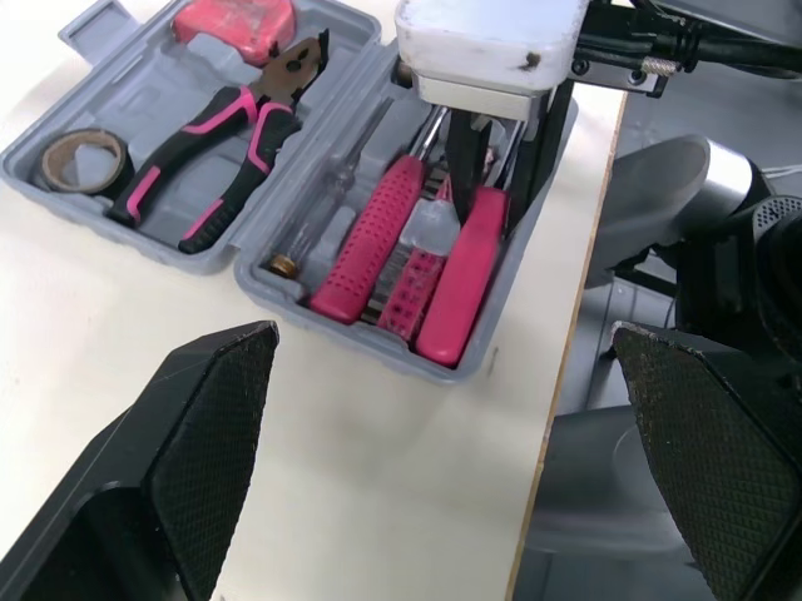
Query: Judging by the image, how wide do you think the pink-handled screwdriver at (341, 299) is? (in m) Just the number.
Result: 0.021
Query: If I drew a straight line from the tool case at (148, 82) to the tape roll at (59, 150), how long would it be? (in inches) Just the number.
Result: 2.5
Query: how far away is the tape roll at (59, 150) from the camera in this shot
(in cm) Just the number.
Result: 24.2
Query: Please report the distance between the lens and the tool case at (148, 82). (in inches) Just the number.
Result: 10.7
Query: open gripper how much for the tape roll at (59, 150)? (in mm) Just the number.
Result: 43
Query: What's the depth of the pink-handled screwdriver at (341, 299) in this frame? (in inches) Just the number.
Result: 8.7
